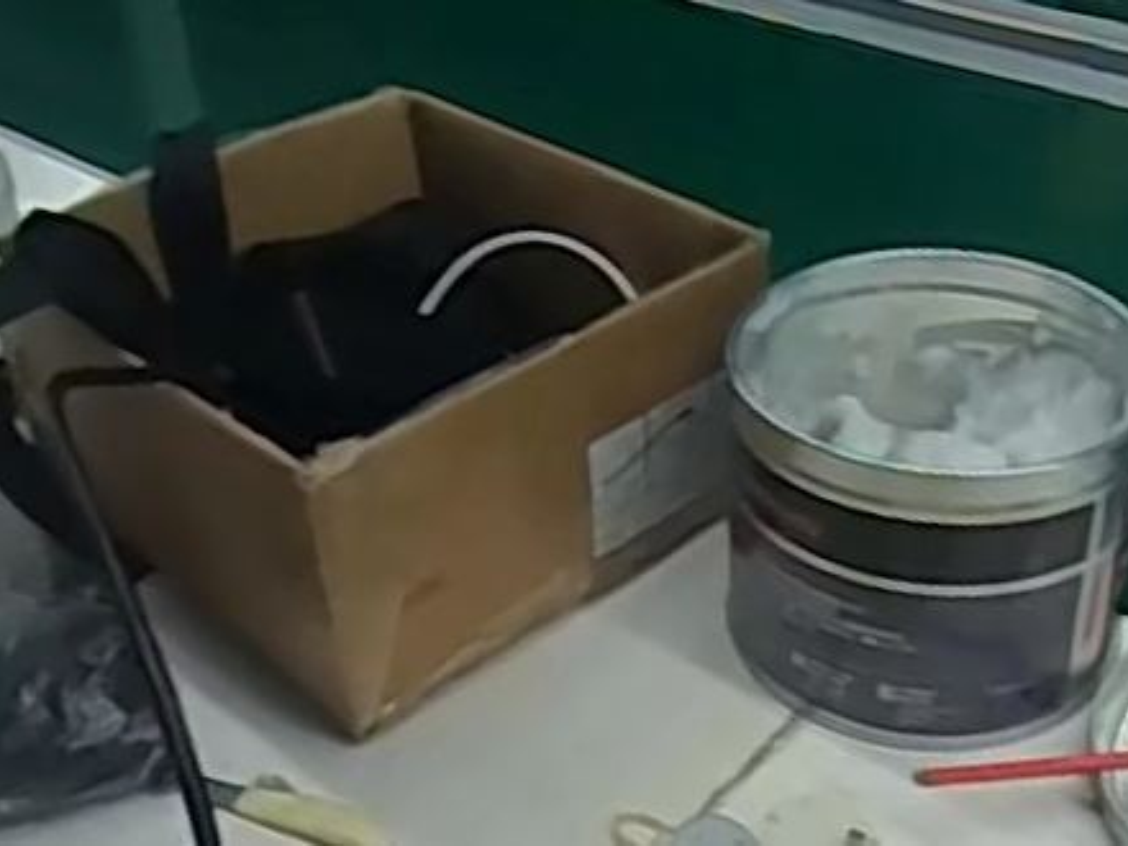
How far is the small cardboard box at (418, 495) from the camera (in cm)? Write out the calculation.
Endpoints: (678, 196), (345, 732)
Actual size ≈ 22.4 cm
Size in the image = √((678 - 345)² + (732 - 196)²) = 631 px
Focal length ≈ 1570 px
Distance = focal length × actual size / size in the image = 1570 × 22.4 / 631 = 55.7 cm
